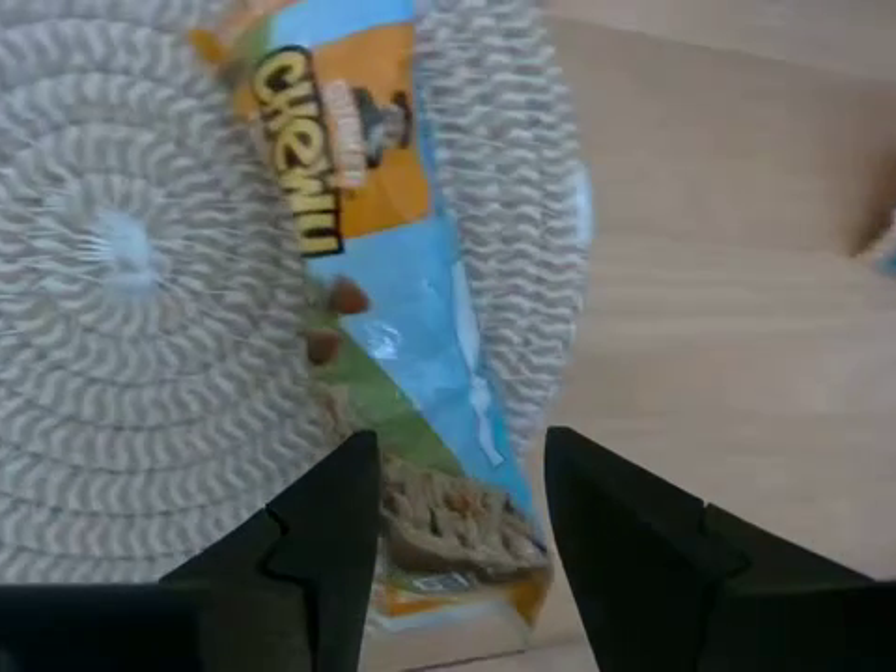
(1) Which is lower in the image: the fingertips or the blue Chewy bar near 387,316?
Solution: the fingertips
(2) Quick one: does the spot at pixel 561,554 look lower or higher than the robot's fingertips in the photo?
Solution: lower
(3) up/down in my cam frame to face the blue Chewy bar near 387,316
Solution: up
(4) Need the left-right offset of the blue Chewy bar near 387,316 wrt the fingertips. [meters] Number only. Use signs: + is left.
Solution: +0.013
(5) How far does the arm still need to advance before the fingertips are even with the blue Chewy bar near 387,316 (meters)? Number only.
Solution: 0.008
